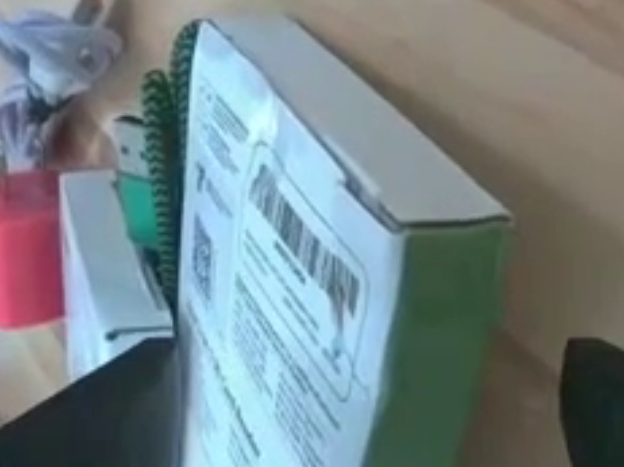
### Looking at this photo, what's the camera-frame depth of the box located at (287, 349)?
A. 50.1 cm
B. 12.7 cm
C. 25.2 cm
B. 12.7 cm

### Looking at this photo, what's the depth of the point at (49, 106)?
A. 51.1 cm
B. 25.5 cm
B. 25.5 cm

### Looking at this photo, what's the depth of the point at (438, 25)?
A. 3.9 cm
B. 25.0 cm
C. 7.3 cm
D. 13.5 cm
D. 13.5 cm

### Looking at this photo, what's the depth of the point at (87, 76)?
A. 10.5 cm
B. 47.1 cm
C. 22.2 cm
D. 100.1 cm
C. 22.2 cm

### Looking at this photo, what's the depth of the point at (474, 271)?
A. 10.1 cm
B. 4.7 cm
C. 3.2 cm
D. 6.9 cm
A. 10.1 cm

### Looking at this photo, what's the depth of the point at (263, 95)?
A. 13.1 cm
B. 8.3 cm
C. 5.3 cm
A. 13.1 cm

